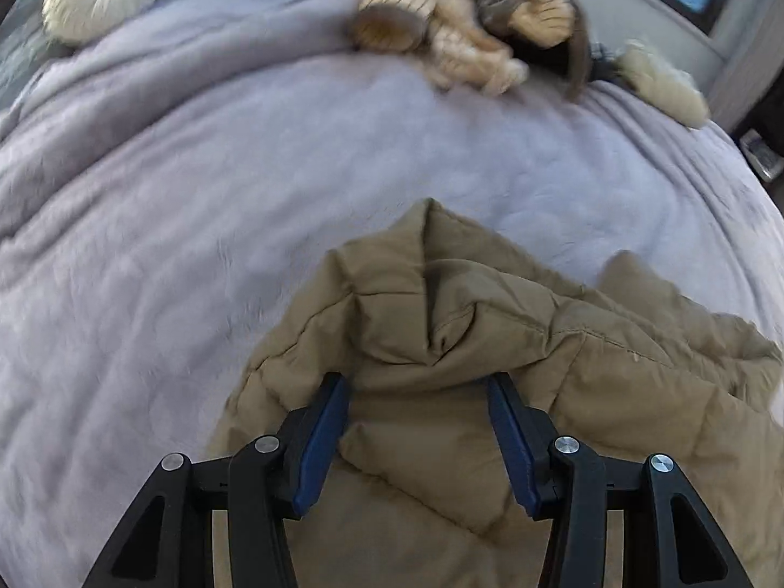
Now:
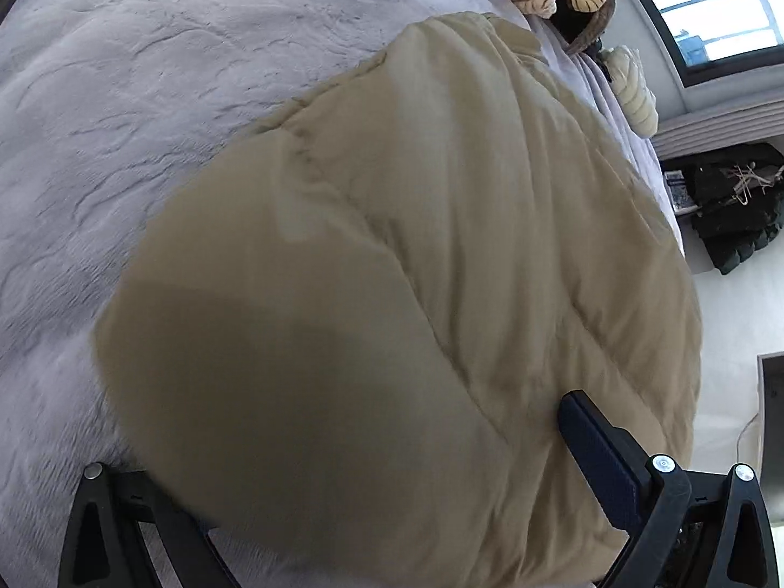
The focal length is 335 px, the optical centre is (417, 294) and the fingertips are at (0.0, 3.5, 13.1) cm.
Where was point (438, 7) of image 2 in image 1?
[360, 203]
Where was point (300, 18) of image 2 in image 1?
[229, 334]
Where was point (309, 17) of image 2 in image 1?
[235, 328]
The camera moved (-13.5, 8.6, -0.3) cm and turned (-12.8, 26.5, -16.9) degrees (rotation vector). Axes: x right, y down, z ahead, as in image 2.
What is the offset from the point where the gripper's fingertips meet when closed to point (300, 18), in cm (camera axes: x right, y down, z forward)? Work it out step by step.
In image 1: (229, 334)
Lens distortion: noticeable, but triangulation still works here
Without the rotation = (229, 334) rotated by (12.8, -26.5, 16.9) degrees = (-76, 137)
Parallax in x = -76 − 300 = -376 px
Pixels from centre = -76 − 417 = -493 px
Depth = (focal length × move right − pixels from centre × move ahead) ÷ parallax = (335 × (-13.5) − (-493) × (-0.3)) ÷ (-376) = (-4522.5 − 147.9) ÷ (-376) = -4670.4 ÷ (-376) = 12.4 cm
Right of the camera ≈ -6.2 cm
Down from the camera ≈ -14.7 cm
Offset = (right, down, depth) − fingertips = (-6.2, -14.7, 12.4) − (0.0, 3.5, 13.1) = (-6.2, -18.2, -0.7) cm
Would the fingertips close on that exact spot? no
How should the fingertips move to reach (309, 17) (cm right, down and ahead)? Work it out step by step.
In image 1: (235, 328)
Lens distortion: noticeable, but triangulation still works here
Without the rotation = (235, 328) rotated by (12.8, -26.5, 16.9) degrees = (-60, 132)
Parallax in x = -60 − 309 = -369 px
Pixels from centre = -60 − 417 = -477 px
Depth = (focal length × move right − pixels from centre × move ahead) ÷ parallax = (335 × (-13.5) − (-477) × (-0.3)) ÷ (-369) = (-4522.5 − 143.1) ÷ (-369) = -4665.6 ÷ (-369) = 12.6 cm
Right of the camera ≈ -5.8 cm
Down from the camera ≈ -14.9 cm
Offset = (right, down, depth) − fingertips = (-5.8, -14.9, 12.6) − (0.0, 3.5, 13.1) = (-5.8, -18.4, -0.5) cm
Would the fingertips close on that exact spot? no
